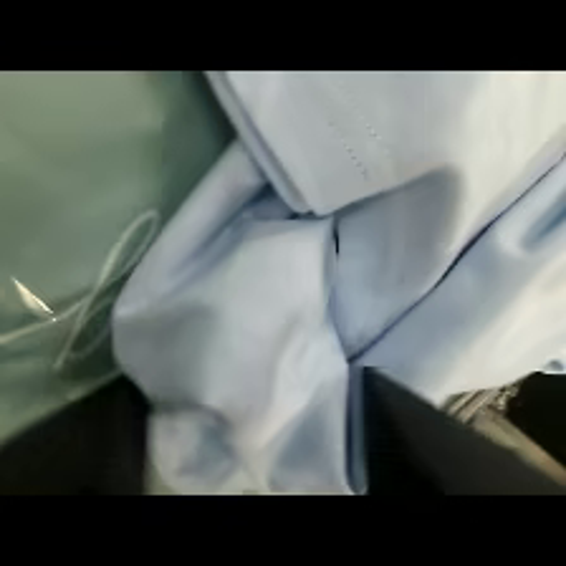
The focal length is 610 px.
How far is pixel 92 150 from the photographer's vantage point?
134mm

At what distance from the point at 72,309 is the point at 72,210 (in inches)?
1.01

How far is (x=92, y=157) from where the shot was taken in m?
0.135

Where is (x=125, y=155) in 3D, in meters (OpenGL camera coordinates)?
(-0.032, 0.032, -0.141)

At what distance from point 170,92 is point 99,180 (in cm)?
2.7

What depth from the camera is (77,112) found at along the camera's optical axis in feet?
0.419

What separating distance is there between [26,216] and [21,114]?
0.022m

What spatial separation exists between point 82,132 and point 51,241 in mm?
25

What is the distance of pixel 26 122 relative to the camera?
0.121 metres

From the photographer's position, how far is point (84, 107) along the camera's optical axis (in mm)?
129

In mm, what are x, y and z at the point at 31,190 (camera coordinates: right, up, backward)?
(-49, 22, -128)

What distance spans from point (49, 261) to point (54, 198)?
1.5cm

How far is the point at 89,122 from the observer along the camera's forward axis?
0.131m

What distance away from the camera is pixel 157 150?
14.7 centimetres

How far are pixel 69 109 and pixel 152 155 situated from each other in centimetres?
2.5

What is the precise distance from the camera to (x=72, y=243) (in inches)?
5.55

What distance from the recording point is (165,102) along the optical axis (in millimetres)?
142

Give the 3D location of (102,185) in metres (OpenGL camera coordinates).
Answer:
(-0.037, 0.025, -0.140)
